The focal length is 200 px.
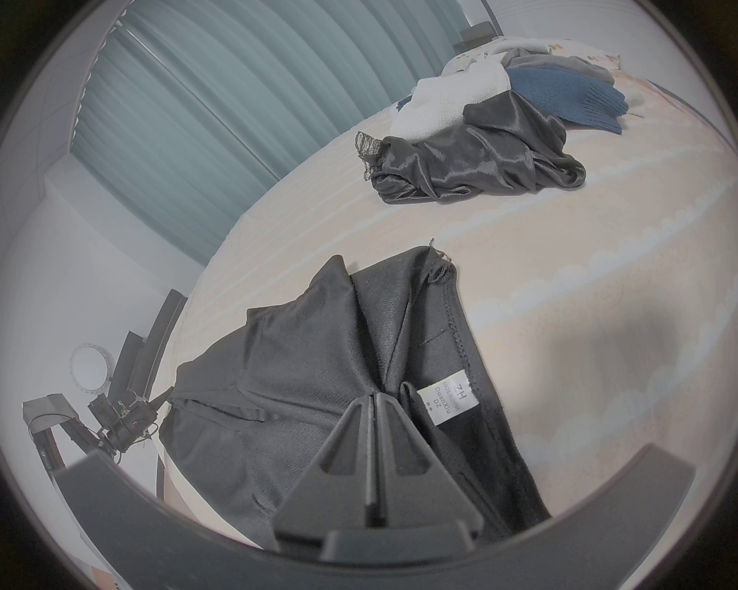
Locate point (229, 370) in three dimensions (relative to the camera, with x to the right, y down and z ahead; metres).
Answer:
(-0.169, 0.092, 0.204)

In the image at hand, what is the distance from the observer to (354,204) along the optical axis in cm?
27.2

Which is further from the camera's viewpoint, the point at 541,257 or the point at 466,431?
the point at 541,257

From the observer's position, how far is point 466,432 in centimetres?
7.6

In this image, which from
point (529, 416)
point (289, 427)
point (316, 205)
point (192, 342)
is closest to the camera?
point (529, 416)

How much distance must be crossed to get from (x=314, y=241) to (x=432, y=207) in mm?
171

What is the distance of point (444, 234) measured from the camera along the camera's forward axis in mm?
156

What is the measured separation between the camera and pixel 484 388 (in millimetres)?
83

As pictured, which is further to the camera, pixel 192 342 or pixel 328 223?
pixel 192 342

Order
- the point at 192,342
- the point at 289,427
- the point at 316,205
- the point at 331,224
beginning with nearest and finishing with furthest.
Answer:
the point at 289,427, the point at 331,224, the point at 316,205, the point at 192,342

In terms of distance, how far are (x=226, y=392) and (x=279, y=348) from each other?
0.106 m

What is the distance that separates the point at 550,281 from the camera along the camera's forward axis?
9.3 centimetres

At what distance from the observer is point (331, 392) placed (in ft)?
0.382

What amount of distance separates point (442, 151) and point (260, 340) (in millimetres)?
270

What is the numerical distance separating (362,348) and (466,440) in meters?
0.075

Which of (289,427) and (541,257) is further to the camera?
(289,427)

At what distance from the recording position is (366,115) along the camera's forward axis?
1035mm

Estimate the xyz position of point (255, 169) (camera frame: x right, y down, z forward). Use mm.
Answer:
(-864, -967, 1243)

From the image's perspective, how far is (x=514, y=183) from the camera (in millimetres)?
126

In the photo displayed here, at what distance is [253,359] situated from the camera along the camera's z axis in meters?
0.186

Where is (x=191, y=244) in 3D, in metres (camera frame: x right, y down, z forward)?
(-1.965, -0.562, 1.727)

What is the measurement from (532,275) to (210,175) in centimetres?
200.4

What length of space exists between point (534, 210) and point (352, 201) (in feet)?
0.776
